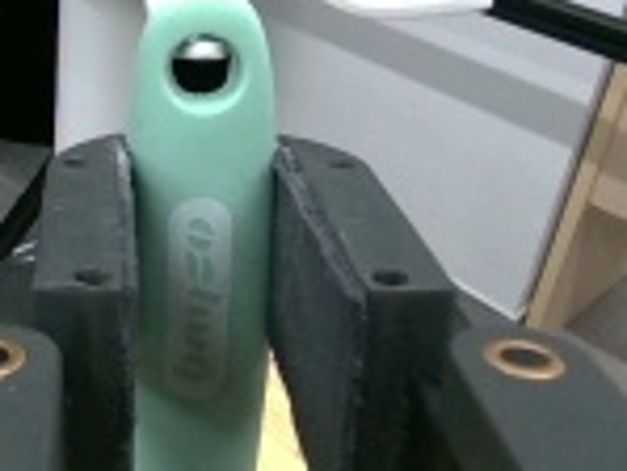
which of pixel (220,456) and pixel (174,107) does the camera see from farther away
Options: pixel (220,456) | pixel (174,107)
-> pixel (220,456)
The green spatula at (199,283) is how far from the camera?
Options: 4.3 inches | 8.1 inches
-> 4.3 inches
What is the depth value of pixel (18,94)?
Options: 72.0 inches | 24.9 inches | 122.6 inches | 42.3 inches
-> 72.0 inches
